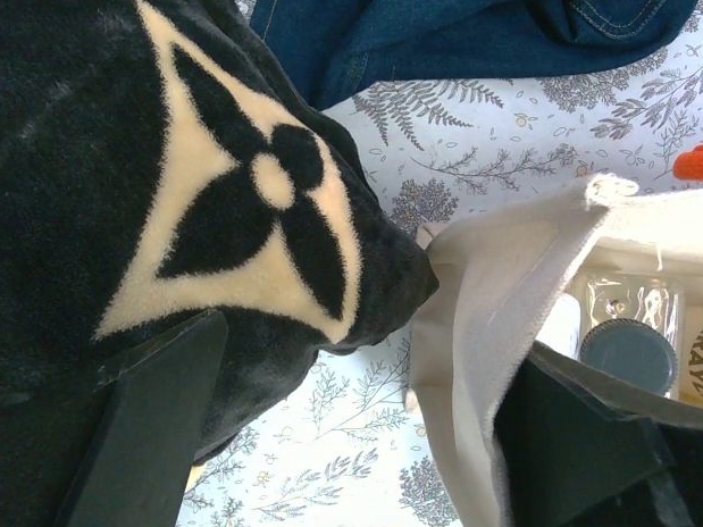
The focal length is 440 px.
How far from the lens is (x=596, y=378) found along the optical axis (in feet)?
0.294

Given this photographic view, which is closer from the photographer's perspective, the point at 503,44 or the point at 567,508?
the point at 567,508

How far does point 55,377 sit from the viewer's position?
0.136 meters

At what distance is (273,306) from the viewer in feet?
0.576

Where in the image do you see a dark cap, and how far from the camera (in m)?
[630, 353], 0.181 m

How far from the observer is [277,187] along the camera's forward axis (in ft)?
0.586

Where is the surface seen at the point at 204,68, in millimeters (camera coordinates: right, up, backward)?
(-60, 79, -179)

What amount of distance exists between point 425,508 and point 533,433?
30.6 centimetres

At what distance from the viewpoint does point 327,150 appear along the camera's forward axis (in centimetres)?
22.3

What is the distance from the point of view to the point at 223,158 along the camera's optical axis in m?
0.165

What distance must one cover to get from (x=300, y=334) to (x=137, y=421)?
103mm

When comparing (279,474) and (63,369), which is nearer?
(63,369)

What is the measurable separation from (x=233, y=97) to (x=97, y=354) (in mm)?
112

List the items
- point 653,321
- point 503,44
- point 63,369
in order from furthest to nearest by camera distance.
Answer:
point 503,44
point 653,321
point 63,369

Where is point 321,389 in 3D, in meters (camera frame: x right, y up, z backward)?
(-0.023, -0.099, -0.350)

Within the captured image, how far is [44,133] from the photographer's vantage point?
0.428 feet

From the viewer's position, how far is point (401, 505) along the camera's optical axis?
1.165ft

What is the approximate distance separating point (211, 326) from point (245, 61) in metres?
0.149
